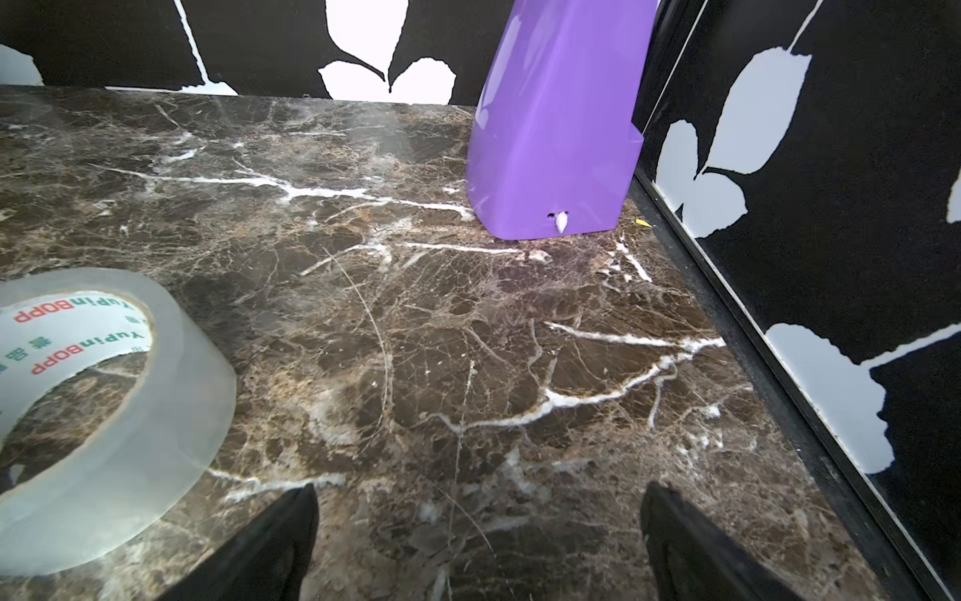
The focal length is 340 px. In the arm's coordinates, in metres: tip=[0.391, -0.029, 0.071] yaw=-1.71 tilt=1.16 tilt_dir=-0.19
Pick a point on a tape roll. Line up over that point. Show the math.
Tape roll: at (78, 318)
Going straight down, the gripper lands at: (461, 536)
Error right in the image ≈ -0.173 m
Error up in the image ≈ 0.068 m
Image right, in the arm's axes = (cos(yaw), sin(yaw)) = (cos(-1.71), sin(-1.71)) = (-0.139, -0.990)
Image up, in the arm's axes = (-sin(yaw), cos(yaw)) = (0.990, -0.139)
Move = error right · image right + error up · image up = -0.173 · (-0.139, -0.990) + 0.068 · (0.990, -0.139) = (0.091, 0.162) m
Target = tip + move = (0.391, -0.029) + (0.091, 0.162) = (0.482, 0.133) m
Length of the move = √(0.091² + 0.162²) = 0.186 m
Lined up before moving (within 0.02 m)? 0.186 ≥ 0.02, so no
